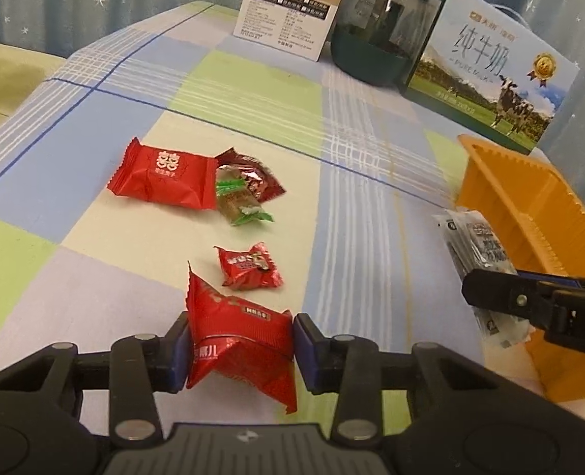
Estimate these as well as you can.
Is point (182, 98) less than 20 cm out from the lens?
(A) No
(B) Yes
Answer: (A) No
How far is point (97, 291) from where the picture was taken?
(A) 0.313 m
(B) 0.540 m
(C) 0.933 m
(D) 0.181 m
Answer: (D) 0.181 m
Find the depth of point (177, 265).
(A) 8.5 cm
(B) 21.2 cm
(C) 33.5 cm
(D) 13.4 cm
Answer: (B) 21.2 cm
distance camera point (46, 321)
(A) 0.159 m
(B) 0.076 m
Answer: (A) 0.159 m
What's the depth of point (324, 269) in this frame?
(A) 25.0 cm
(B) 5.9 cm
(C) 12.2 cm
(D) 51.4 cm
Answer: (A) 25.0 cm
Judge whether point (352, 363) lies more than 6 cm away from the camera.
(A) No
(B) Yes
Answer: (B) Yes
